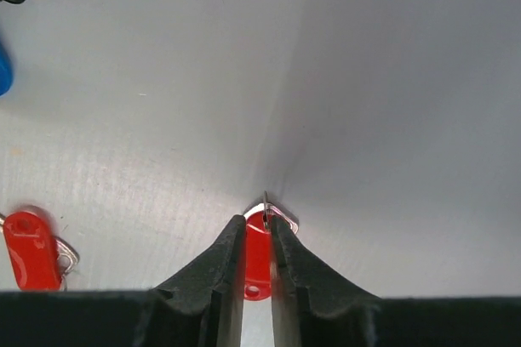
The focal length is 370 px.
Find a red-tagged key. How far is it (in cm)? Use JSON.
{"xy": [25, 228], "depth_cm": 17.1}
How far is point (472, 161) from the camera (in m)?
0.156
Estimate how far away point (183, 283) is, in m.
0.081
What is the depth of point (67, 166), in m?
0.164
